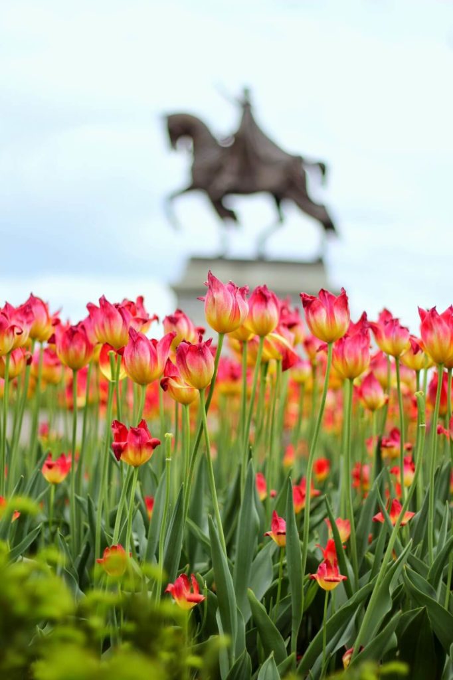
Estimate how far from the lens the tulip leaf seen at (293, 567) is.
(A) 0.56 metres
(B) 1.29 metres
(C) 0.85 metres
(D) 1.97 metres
B
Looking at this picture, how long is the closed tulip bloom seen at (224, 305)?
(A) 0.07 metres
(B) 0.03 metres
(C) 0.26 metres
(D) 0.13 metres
A
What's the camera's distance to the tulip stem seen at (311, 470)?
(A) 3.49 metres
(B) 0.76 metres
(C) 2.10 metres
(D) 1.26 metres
D
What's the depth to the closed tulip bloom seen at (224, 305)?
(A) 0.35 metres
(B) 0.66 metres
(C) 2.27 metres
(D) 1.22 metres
D
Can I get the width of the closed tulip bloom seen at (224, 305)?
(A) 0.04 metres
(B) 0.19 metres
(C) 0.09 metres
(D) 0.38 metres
A
